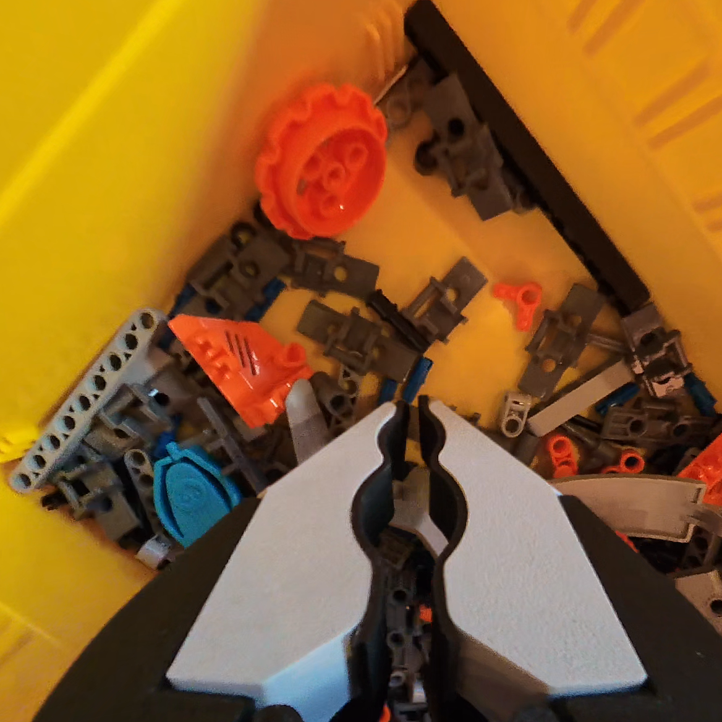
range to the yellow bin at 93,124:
97 millimetres
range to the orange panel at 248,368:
162 millimetres
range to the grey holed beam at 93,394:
160 millimetres
